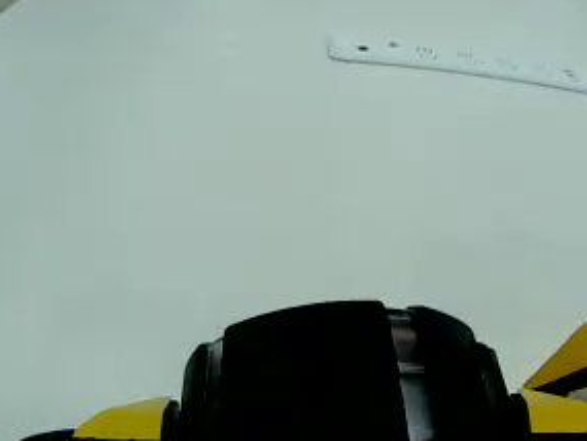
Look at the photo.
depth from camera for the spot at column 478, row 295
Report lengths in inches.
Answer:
~7.6 inches
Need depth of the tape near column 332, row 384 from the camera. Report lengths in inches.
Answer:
~3.0 inches
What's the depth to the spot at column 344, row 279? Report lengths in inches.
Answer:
~7.8 inches
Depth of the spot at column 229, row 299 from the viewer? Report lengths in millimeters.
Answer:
~188 millimeters
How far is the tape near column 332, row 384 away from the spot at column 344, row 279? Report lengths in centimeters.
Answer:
~12.4 centimeters
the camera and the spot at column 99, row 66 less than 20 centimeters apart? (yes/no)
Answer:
no
